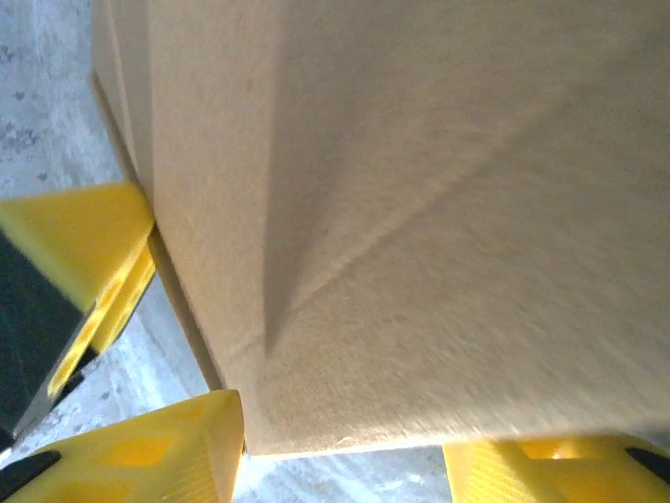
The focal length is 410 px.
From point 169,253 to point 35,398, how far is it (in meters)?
0.055

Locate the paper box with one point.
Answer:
(419, 210)

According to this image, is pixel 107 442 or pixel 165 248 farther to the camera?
pixel 165 248

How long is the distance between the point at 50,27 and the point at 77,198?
355mm

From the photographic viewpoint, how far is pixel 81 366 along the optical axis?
0.154m

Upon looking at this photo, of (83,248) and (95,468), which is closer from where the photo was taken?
(95,468)

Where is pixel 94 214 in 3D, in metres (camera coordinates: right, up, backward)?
(-0.067, 0.011, -0.113)

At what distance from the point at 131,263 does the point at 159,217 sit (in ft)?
0.065

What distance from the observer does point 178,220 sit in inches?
4.91

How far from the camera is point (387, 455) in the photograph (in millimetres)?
132

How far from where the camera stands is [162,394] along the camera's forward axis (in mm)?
372

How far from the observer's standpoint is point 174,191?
12.2 centimetres

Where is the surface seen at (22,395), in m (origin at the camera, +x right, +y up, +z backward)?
(-0.079, -0.036, -0.102)

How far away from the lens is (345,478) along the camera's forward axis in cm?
15.6

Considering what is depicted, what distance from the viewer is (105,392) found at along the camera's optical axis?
2.129 ft

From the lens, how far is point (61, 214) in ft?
0.350

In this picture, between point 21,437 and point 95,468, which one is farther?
point 21,437

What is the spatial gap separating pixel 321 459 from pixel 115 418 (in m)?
0.630
